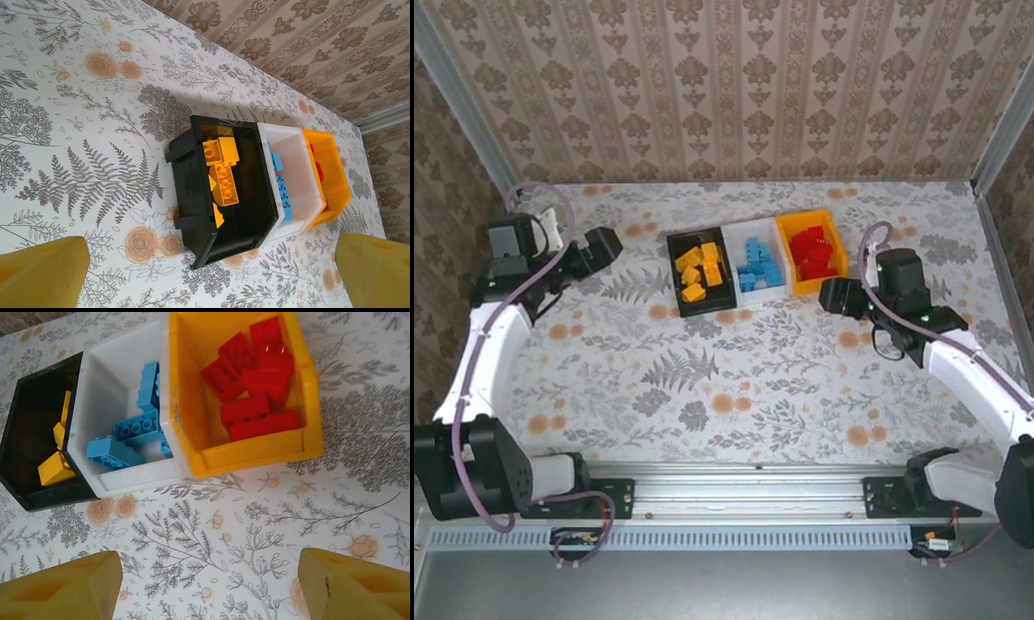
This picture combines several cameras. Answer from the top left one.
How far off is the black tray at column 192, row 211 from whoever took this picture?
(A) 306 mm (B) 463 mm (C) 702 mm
(A)

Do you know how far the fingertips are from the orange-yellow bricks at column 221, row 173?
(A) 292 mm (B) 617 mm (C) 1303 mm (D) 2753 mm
(A)

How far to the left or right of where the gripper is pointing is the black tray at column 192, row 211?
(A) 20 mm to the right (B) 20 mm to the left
(B)

